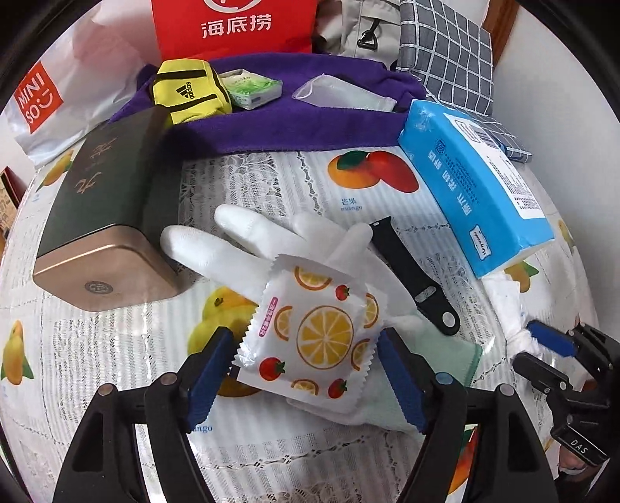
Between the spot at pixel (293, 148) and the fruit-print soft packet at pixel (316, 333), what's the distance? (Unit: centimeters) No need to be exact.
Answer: ~15 cm.
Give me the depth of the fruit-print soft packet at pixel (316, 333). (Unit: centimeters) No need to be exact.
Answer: ~10 cm.
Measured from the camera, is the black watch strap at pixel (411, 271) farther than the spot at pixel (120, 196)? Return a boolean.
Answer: True
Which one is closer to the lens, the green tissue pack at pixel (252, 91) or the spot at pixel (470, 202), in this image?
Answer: The spot at pixel (470, 202).
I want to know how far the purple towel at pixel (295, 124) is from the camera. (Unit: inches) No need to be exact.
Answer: ~6 in.
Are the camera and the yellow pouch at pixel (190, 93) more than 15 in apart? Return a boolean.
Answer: False
